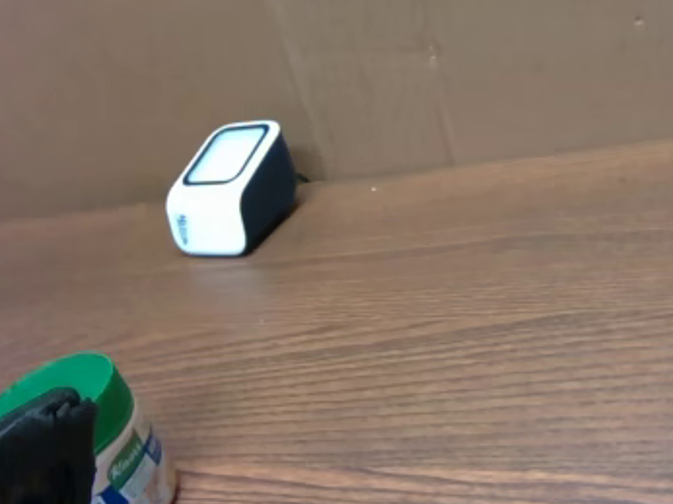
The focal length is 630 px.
distance, fingertips to the green lid seen at (x=82, y=370) (centimeters): 28.5
